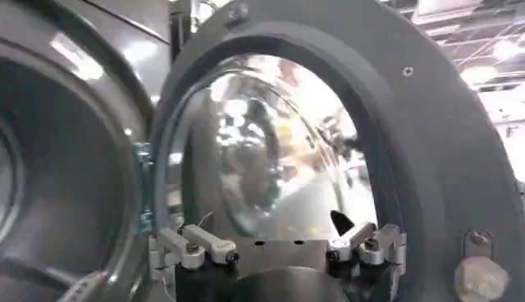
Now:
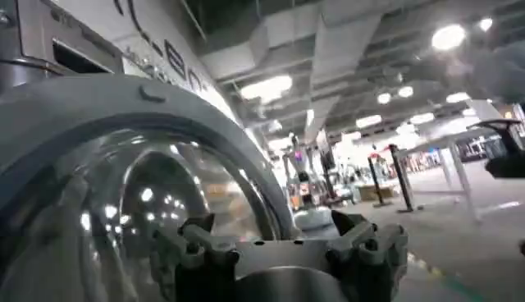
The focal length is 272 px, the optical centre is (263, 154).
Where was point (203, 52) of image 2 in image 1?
out of view
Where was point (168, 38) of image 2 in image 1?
out of view
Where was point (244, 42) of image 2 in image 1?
out of view
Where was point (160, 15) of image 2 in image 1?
out of view
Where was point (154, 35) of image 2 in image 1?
out of view
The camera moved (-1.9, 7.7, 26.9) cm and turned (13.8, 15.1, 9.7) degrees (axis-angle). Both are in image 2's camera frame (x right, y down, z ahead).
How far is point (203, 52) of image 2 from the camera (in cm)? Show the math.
In image 1: out of view, so can't triangulate
Depth ≈ 494.5 cm
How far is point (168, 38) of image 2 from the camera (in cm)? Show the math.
In image 1: out of view, so can't triangulate
Depth ≈ 355.2 cm
